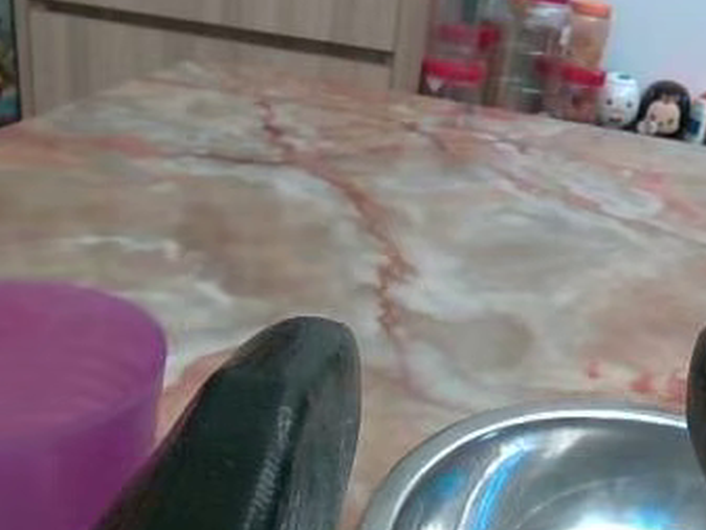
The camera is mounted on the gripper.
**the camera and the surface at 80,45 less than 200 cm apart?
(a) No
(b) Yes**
(b) Yes

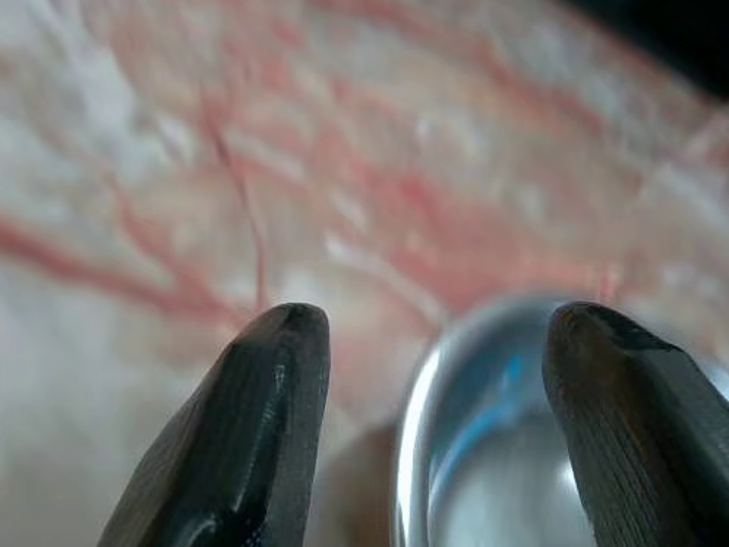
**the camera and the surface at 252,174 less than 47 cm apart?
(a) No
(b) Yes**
(b) Yes

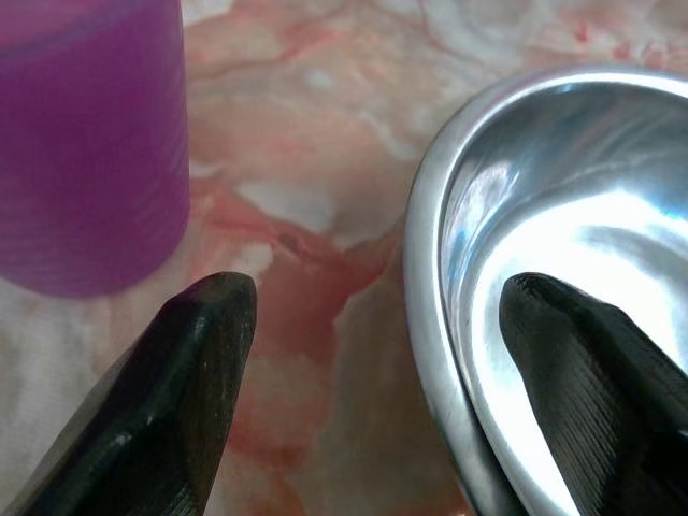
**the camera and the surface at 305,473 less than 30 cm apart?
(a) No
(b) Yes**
(b) Yes

